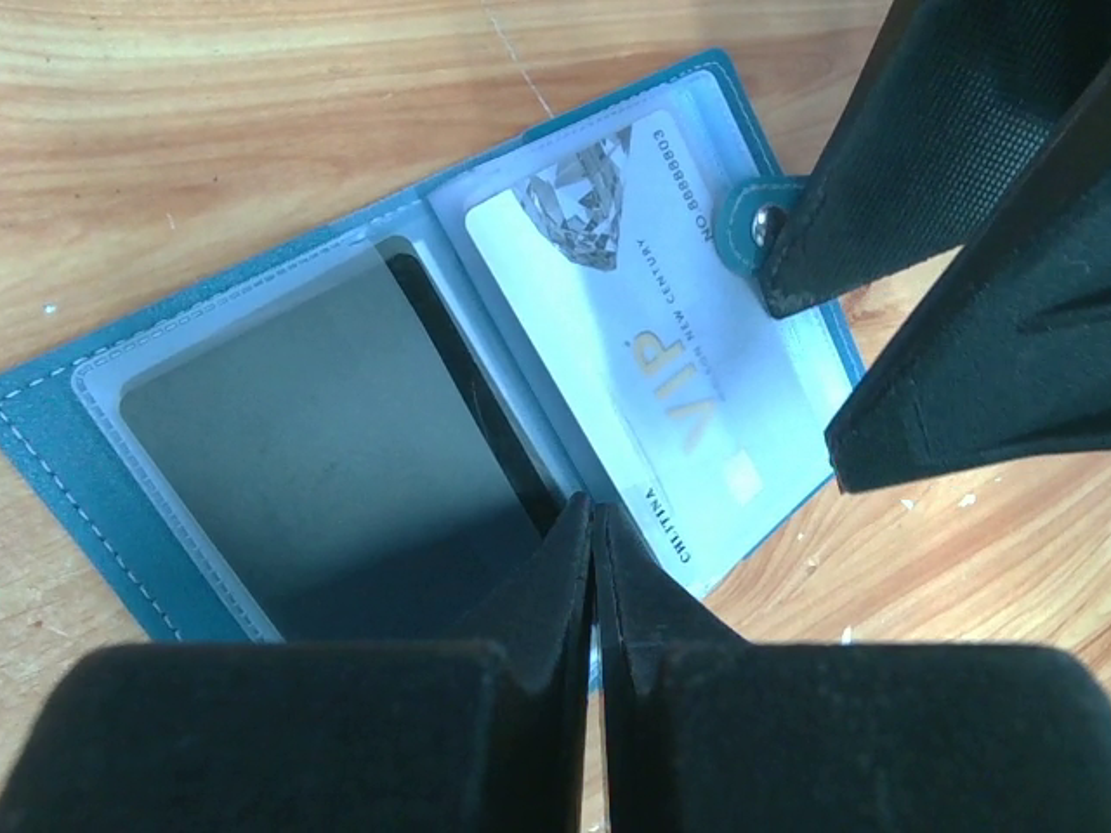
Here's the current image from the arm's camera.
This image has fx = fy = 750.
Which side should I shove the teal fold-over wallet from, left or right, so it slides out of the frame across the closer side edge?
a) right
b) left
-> a
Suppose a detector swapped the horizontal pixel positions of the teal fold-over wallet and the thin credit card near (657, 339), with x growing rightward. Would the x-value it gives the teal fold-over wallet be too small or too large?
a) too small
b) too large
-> b
